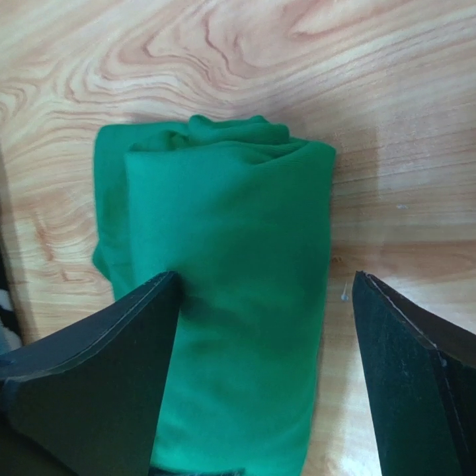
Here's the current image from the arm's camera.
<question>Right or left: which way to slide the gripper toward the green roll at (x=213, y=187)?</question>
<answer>Left</answer>
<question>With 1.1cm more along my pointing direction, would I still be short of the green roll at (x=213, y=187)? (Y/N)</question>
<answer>Y</answer>
